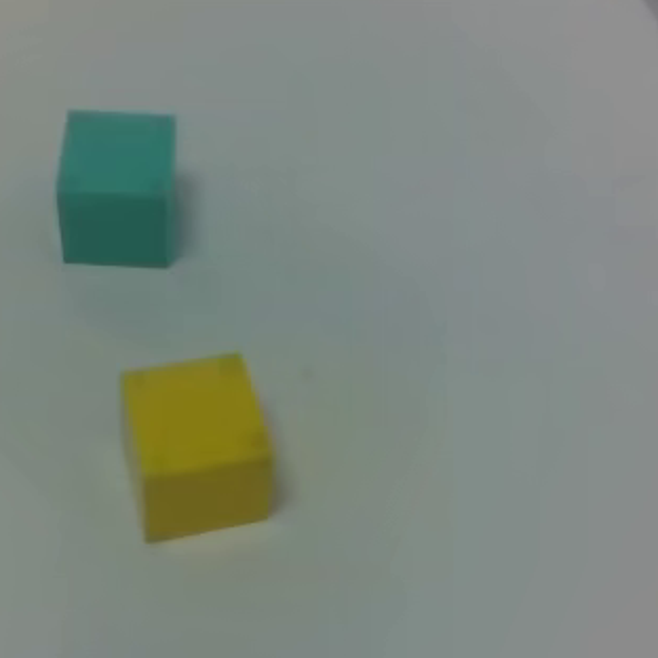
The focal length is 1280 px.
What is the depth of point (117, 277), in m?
0.494
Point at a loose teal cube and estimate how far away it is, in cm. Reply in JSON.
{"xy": [117, 188], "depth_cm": 47.0}
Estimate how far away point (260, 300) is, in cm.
48.9
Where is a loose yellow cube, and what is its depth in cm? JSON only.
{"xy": [199, 443], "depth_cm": 39.6}
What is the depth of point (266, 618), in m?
0.401
